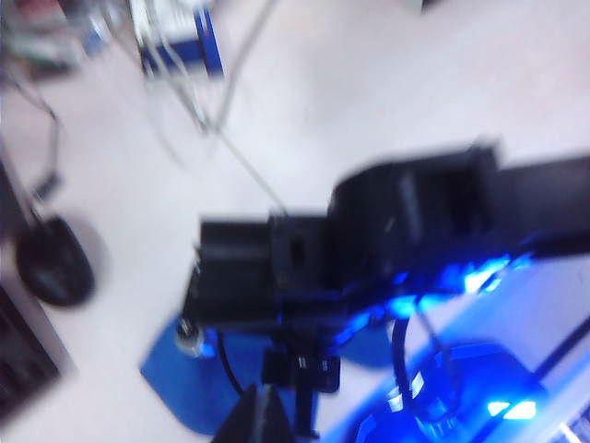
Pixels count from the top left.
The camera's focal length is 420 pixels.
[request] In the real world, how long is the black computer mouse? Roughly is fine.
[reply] about 10 centimeters
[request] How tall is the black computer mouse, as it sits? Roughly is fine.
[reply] about 3 centimeters
